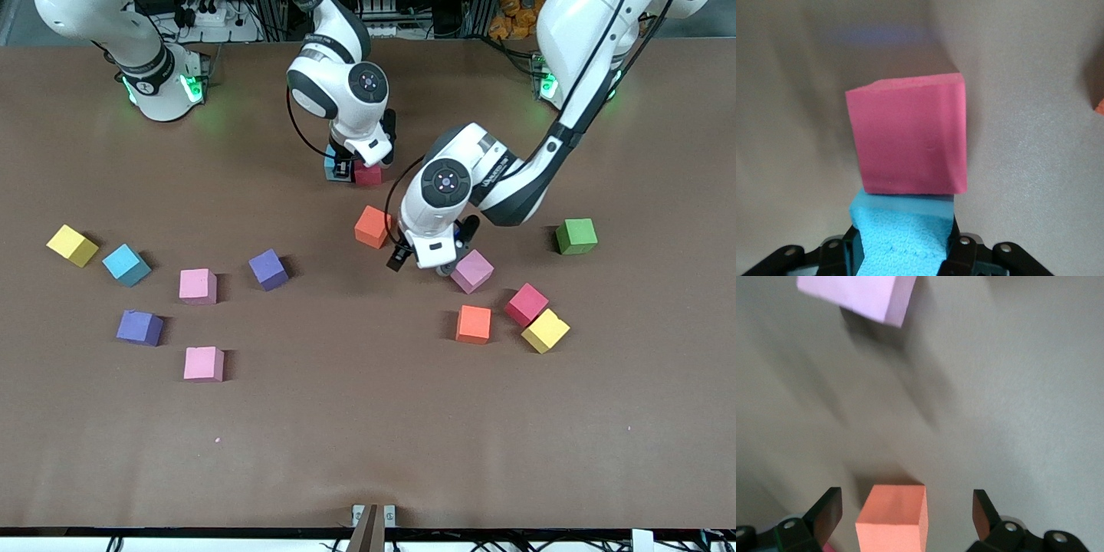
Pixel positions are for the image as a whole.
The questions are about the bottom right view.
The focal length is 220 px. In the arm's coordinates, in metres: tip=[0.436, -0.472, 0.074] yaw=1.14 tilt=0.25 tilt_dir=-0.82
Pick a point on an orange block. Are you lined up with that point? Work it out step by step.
Orange block: at (892, 517)
Going straight down, the gripper lands at: (919, 450)
Gap right in the image: about -0.022 m
Gap up in the image: about -0.046 m
Image right, in the arm's axes = (cos(yaw), sin(yaw)) = (cos(1.14), sin(1.14)) = (0.418, 0.909)
Image up, in the arm's axes = (-sin(yaw), cos(yaw)) = (-0.909, 0.418)
Move = gap right * image right + gap up * image up = -0.022 * (0.418, 0.909) + (-0.046) * (-0.909, 0.418) = (0.033, -0.039) m
Goal = tip + move = (0.436, -0.472) + (0.033, -0.039) = (0.469, -0.511) m
Length of the move = sqrt(0.033^2 + (-0.039)^2) = 0.051 m
Lined up (within 0.02 m)? 0.051 >= 0.02, so no
